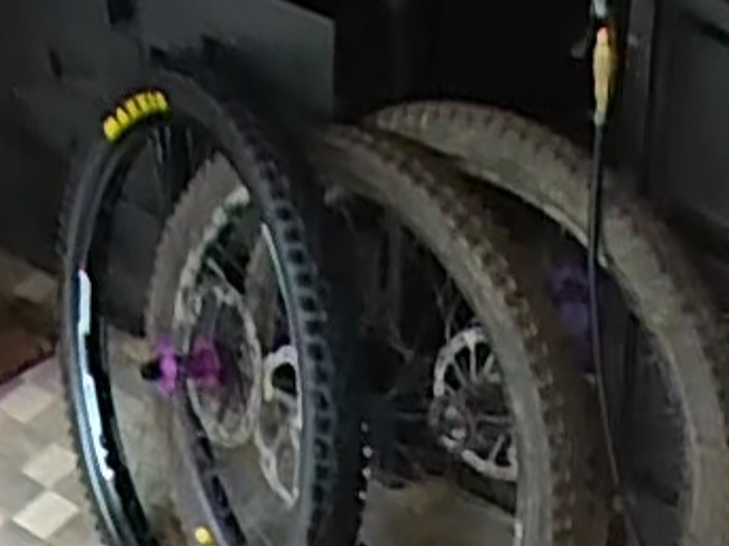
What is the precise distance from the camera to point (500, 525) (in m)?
1.693

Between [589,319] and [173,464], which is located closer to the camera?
[589,319]

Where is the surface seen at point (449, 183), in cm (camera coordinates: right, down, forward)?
(8.4, -8.8, 128.3)

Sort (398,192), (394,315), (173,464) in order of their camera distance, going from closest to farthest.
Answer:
(398,192), (394,315), (173,464)

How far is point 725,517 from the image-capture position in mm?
1187

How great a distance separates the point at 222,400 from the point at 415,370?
0.815 ft

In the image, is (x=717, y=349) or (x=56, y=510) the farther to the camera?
(x=56, y=510)

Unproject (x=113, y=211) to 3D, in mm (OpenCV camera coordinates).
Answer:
(-348, -85, 1839)

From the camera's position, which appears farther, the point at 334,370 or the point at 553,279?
the point at 553,279

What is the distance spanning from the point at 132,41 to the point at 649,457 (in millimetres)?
798

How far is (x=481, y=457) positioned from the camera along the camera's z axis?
145.2 centimetres

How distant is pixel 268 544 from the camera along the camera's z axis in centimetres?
157.4

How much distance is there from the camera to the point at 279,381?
147.6cm

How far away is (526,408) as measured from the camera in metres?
1.182

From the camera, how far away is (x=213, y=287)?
1541 millimetres

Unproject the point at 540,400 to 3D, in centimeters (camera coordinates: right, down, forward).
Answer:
(16.1, 11.6, 117.6)

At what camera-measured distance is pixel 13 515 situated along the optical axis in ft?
5.936

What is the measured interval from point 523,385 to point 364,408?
218mm

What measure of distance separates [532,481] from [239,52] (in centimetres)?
61.9

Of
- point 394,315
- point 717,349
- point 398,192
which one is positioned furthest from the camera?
point 394,315

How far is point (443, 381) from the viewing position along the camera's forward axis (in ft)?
4.739

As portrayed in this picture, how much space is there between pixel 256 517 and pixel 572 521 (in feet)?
1.671

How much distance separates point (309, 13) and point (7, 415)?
2.900 feet
